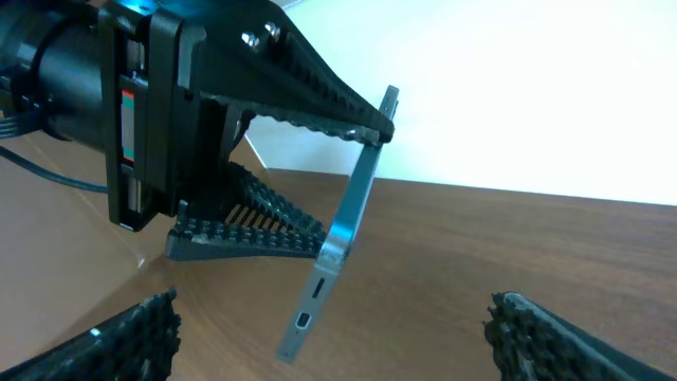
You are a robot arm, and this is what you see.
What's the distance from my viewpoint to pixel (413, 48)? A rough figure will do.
49 cm

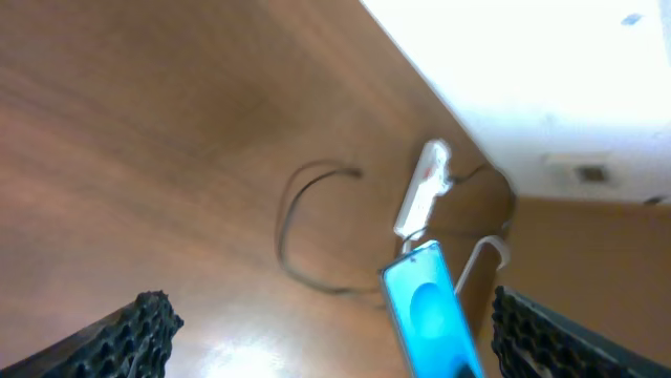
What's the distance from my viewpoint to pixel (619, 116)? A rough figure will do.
60 cm

